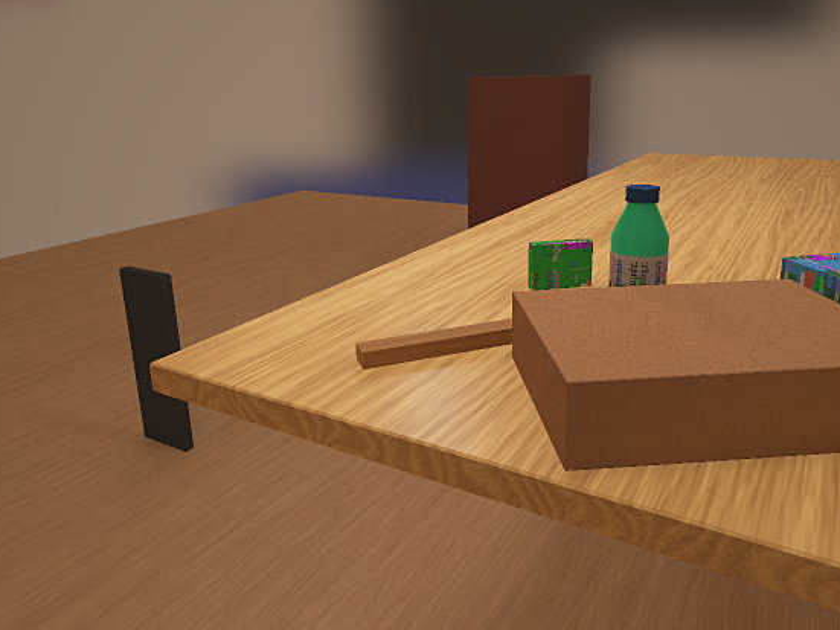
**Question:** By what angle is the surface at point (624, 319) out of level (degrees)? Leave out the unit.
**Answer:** 0

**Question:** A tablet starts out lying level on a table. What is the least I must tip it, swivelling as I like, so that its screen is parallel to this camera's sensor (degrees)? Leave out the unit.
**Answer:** 70

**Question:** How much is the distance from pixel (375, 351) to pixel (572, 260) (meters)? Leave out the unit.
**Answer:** 0.310

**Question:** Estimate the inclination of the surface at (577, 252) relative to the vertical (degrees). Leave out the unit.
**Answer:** 0

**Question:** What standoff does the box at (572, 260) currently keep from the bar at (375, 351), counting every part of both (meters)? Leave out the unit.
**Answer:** 0.129

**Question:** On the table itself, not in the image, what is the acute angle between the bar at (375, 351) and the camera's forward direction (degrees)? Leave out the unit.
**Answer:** 71

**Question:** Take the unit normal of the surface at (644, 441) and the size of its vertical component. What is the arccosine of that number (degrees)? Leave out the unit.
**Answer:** 90

